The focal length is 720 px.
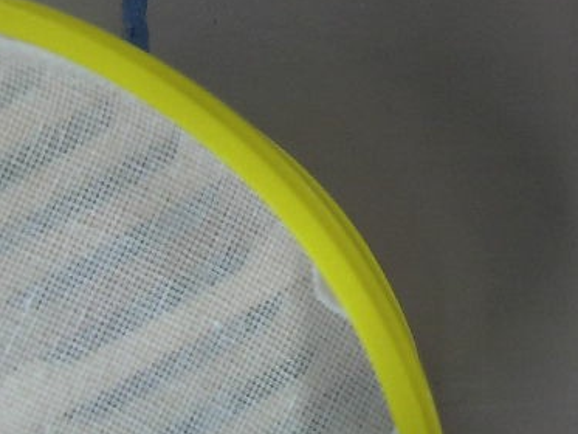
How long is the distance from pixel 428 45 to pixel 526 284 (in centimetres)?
10.0

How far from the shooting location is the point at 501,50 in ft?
0.895

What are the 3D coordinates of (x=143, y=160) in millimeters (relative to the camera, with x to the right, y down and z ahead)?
(-31, -12, 160)

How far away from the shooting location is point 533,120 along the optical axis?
0.891 feet

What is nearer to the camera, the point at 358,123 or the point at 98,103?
the point at 98,103

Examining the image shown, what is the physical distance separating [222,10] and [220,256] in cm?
14.9

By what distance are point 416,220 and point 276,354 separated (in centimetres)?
12.9

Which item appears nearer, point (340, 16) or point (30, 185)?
point (30, 185)

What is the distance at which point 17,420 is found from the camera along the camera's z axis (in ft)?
0.558

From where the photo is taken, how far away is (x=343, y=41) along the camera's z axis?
0.910 feet

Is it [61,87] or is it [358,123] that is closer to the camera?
[61,87]

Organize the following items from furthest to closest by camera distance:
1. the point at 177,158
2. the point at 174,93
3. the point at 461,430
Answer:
the point at 461,430
the point at 177,158
the point at 174,93

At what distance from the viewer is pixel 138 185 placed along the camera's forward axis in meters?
0.162

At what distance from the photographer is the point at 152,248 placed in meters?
0.164

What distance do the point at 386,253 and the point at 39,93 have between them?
0.151 meters

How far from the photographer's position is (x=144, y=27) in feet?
0.930

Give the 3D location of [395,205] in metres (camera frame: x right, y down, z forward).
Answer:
(0.041, -0.005, 0.275)

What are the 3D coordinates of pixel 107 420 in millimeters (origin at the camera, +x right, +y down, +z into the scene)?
(-41, 46, 167)

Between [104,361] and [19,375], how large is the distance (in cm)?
2.0

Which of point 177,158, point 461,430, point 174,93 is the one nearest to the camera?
point 174,93

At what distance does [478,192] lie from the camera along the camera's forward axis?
0.273 meters

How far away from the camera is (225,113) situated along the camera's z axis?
0.112m
